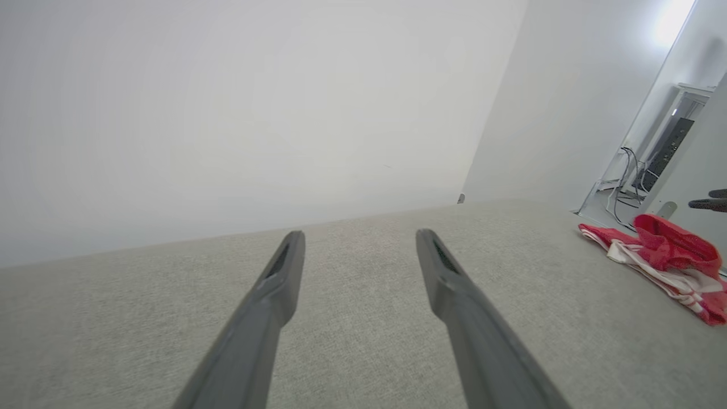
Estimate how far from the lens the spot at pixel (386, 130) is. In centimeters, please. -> 53.2 centimeters.
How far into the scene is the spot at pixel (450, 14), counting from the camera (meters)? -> 0.488 meters.
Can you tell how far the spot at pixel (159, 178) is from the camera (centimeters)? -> 37.5 centimeters.
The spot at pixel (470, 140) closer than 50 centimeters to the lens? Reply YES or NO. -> NO.
